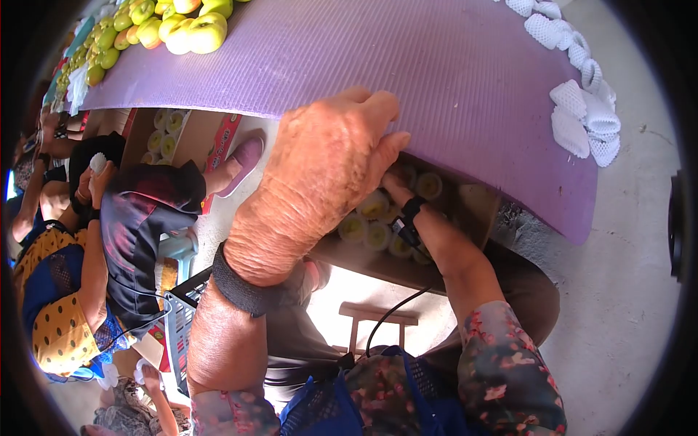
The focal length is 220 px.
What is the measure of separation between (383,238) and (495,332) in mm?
435

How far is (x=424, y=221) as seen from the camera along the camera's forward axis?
369 mm

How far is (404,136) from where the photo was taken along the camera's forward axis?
153mm

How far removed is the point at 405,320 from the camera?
0.66 m

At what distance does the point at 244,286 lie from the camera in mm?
127

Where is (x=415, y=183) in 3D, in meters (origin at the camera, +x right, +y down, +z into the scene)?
(0.186, -0.115, 0.580)

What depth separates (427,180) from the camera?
0.58 meters

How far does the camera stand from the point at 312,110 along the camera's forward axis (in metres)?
0.12

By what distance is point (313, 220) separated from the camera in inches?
5.03

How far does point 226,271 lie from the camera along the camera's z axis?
0.13 m

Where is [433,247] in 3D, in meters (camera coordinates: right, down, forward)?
(0.141, 0.036, 0.345)

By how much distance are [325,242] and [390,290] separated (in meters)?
0.27

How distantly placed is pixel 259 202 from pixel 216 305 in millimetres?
84

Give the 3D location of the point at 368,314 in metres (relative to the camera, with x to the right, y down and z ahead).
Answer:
(0.068, 0.279, 0.664)

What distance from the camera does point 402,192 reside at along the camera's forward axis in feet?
1.40

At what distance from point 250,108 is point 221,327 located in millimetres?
226
